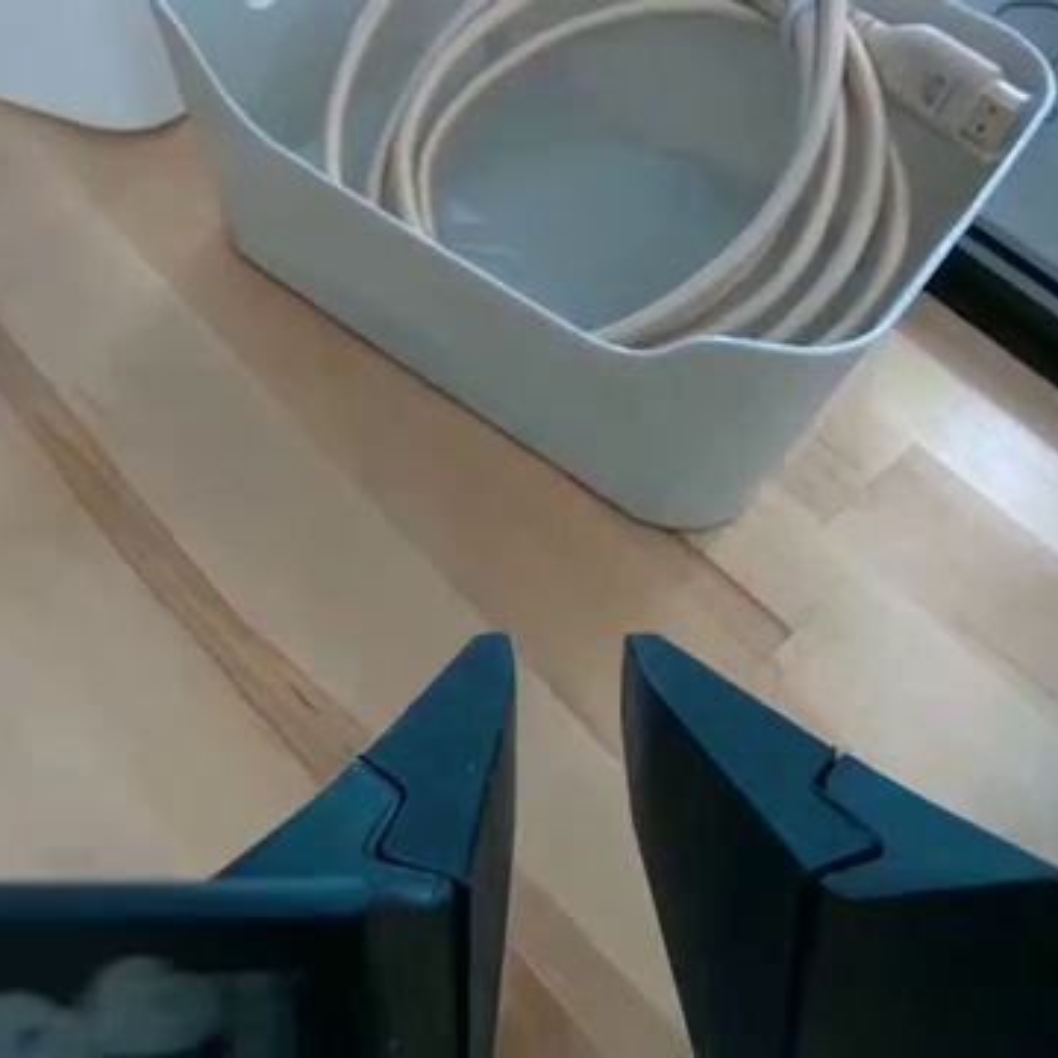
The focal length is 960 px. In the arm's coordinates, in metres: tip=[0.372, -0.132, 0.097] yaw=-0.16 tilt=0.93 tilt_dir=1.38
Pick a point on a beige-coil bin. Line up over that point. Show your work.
Beige-coil bin: pixel (589, 351)
Spot straight below the gripper: (531, 891)
Offset right in the picture ≈ 0.010 m
Offset up in the picture ≈ 0.099 m
Picture right, in the arm's axes = (cos(yaw), sin(yaw)) = (cos(-0.16), sin(-0.16)) = (0.987, -0.159)
Picture up, in the arm's axes = (-sin(yaw), cos(yaw)) = (0.159, 0.987)
Move = offset right * picture right + offset up * picture up = 0.010 * (0.987, -0.159) + 0.099 * (0.159, 0.987) = (0.026, 0.096) m
New position = tip + move = (0.372, -0.132) + (0.026, 0.096) = (0.398, -0.036) m
Length of the move = sqrt(0.026^2 + 0.096^2) = 0.099 m
Lined up to begin with (within 0.02 m)? 0.099 >= 0.02, so no
